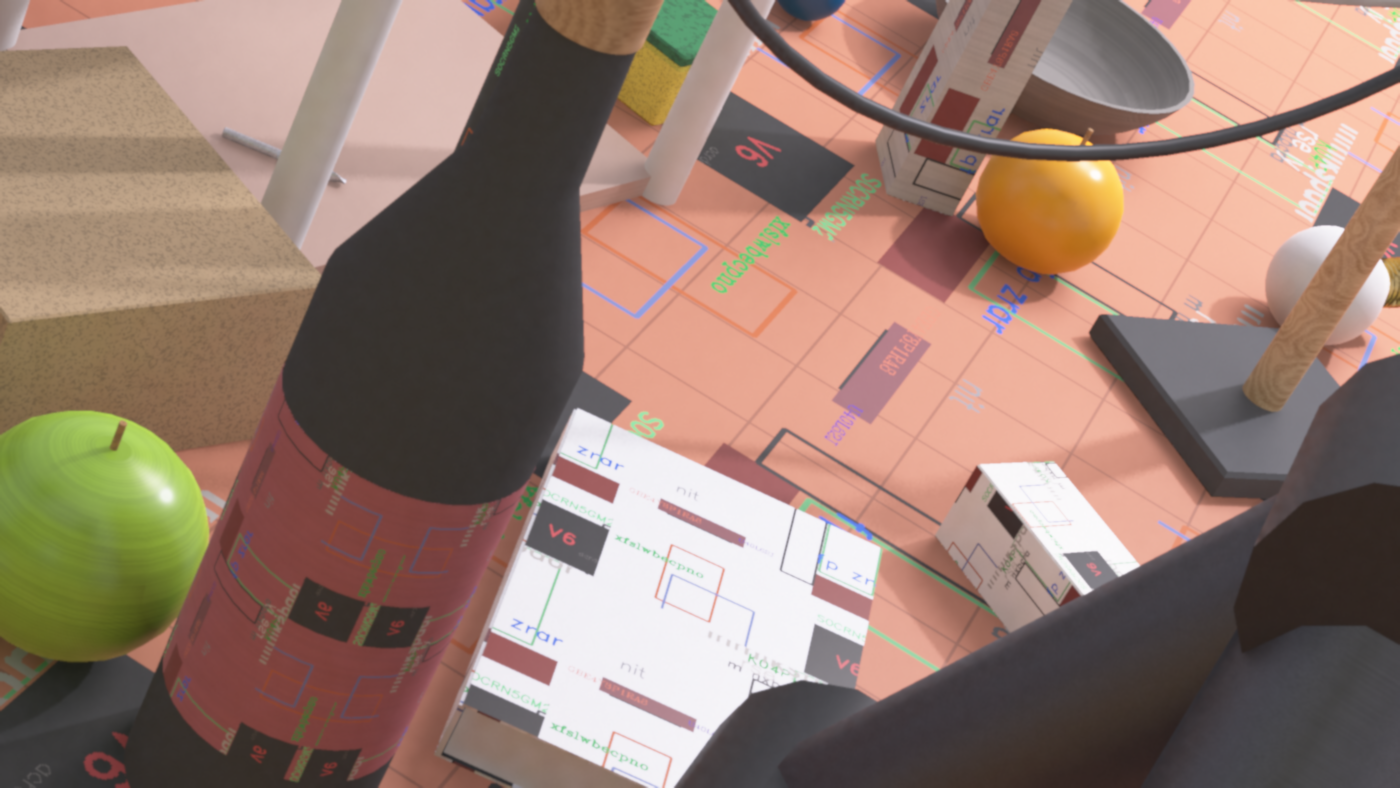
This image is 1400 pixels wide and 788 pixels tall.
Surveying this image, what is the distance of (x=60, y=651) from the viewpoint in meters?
0.874

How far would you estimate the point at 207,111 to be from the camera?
116.6 centimetres

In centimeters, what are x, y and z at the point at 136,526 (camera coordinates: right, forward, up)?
(-16.8, 86.3, -3.9)

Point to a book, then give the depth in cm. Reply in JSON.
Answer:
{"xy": [649, 617], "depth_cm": 99.9}

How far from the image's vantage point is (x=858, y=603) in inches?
41.62

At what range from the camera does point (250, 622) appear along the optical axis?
0.816 meters

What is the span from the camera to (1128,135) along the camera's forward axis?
5.064 ft

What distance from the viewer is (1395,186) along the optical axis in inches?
49.71

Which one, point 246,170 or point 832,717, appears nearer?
point 832,717

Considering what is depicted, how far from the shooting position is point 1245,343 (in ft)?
4.502

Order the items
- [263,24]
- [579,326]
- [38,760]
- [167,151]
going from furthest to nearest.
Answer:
[263,24]
[167,151]
[38,760]
[579,326]

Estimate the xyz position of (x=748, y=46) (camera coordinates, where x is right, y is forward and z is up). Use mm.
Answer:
(21, 1238, 148)

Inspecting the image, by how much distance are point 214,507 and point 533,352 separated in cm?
25.5

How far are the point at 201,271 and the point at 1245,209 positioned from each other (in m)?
0.724

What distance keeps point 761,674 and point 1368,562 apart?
364 millimetres

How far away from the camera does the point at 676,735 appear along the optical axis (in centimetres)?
95.5

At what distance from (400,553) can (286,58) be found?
1.567ft

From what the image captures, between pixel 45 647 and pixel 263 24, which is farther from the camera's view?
pixel 263 24
